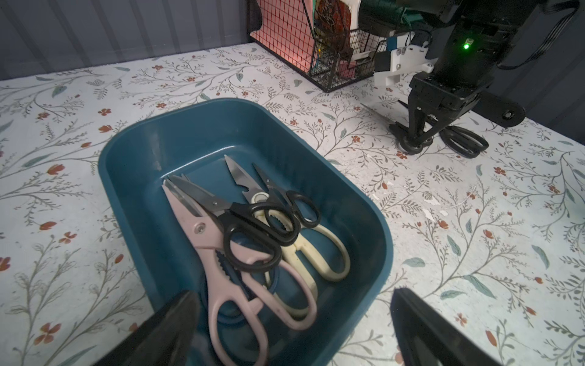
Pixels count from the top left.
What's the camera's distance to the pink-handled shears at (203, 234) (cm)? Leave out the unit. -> 19.1
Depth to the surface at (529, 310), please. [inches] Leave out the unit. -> 8.0
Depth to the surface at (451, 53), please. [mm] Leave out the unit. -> 234
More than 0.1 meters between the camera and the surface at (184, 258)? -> yep
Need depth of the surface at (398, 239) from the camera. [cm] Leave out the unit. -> 23.4
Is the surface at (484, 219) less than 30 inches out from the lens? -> yep
